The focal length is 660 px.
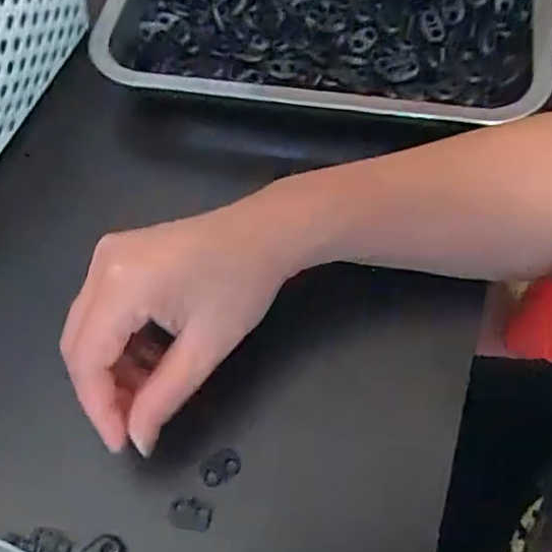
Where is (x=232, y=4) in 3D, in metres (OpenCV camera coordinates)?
(-0.031, -0.183, 0.452)

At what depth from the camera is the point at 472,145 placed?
35.3 cm

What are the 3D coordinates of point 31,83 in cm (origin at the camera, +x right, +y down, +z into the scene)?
(-15.3, -11.9, 40.5)

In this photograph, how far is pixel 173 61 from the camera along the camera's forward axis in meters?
0.426

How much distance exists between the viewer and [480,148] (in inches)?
13.78

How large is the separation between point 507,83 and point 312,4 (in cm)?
14.2

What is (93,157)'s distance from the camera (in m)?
0.479

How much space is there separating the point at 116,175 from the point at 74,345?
0.252 m

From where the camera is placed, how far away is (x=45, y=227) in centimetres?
49.3

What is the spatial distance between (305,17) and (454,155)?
170mm

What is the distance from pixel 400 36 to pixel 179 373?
278 mm

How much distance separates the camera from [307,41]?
1.449 feet

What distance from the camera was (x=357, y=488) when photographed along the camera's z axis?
385 millimetres

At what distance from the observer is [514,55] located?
422mm

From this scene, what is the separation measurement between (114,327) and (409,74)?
0.848ft

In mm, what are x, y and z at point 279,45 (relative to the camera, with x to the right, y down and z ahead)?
(1, -153, 446)

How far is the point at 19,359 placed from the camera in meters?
0.491

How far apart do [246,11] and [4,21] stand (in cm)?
16.5
